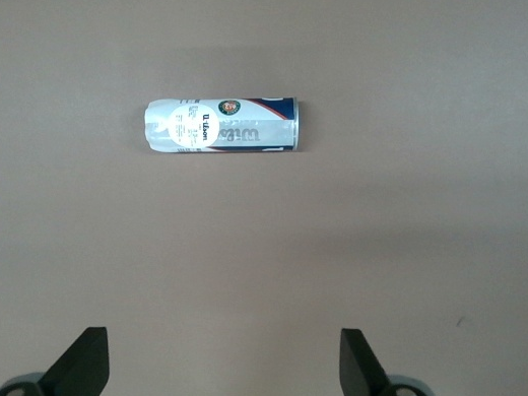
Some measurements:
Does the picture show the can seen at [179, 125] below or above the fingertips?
Above
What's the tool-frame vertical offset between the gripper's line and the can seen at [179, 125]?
Up: 13.2cm
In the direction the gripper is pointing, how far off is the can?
38.0cm
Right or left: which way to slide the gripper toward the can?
Left
